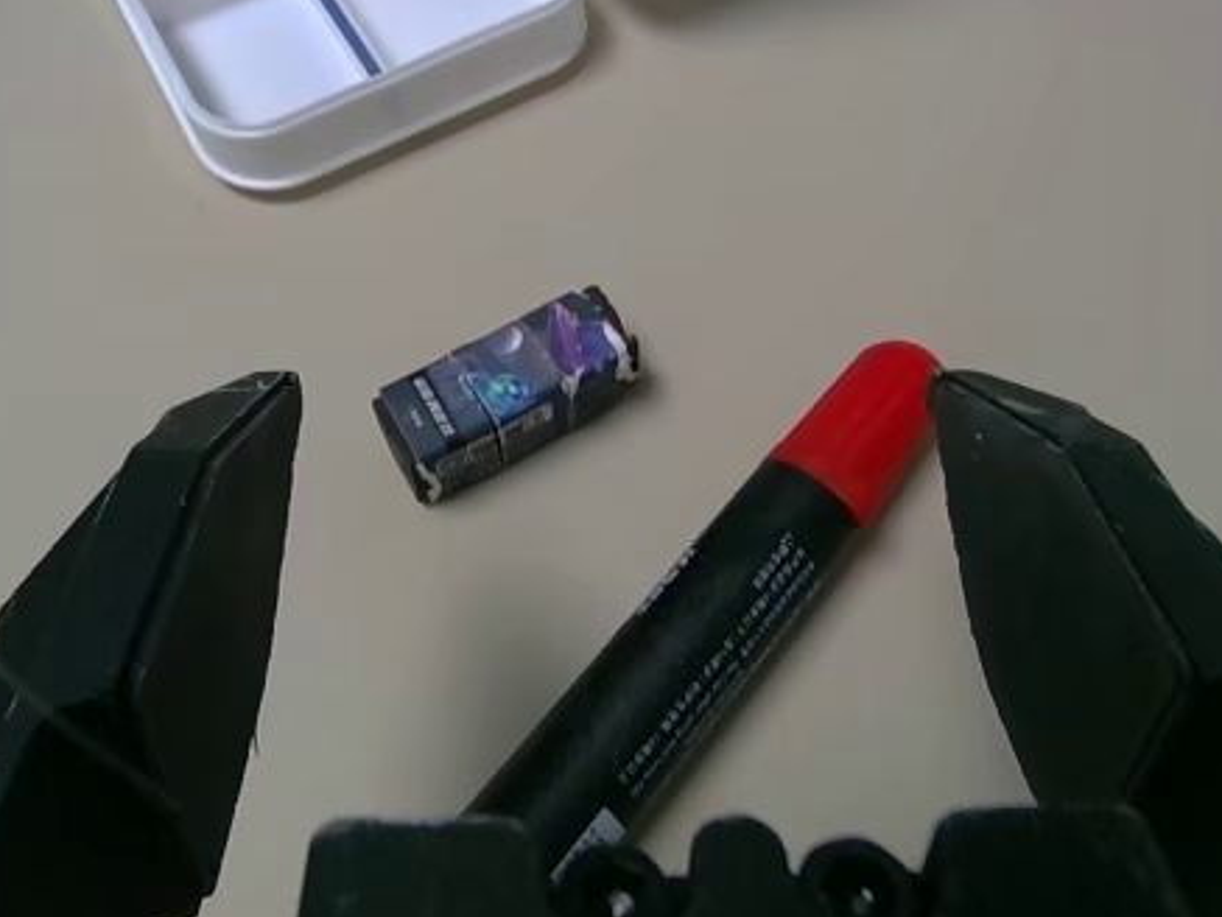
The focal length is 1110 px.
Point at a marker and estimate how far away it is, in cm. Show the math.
Location: (728, 591)
Opposite edges: (678, 563), (776, 647)
Size in the image = √((776 − 678)² + (647 − 563)²) = 129 px
True size ≈ 1.7 cm
Distance = focal length × true size / size in the image = 1110 × 1.7 / 129 = 14.6 cm
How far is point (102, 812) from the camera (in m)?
0.078
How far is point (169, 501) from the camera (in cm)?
9.1
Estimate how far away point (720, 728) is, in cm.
15.4
